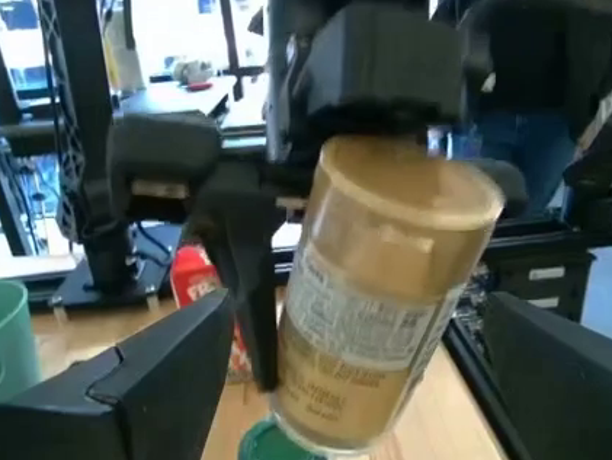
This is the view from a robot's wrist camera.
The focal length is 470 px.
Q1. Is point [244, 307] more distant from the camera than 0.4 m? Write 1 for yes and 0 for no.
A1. 0

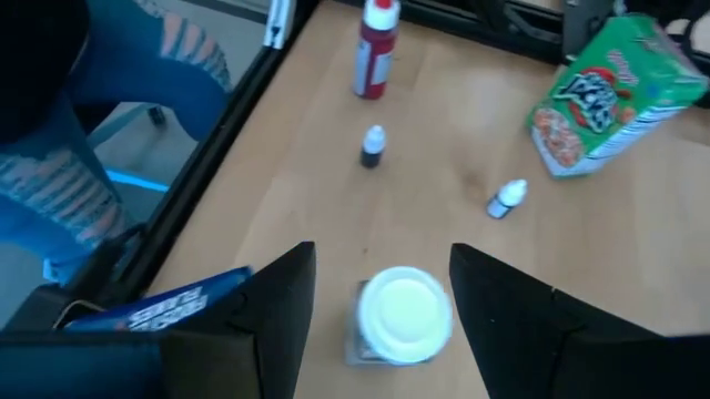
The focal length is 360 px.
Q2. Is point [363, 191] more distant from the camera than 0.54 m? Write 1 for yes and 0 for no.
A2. 0

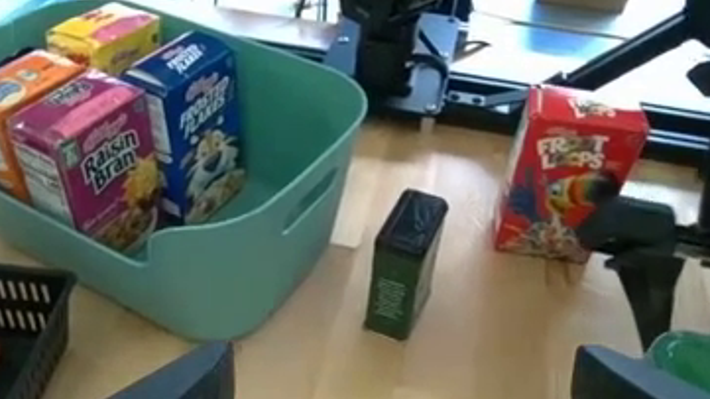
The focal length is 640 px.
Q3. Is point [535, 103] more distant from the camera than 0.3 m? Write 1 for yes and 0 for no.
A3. 1

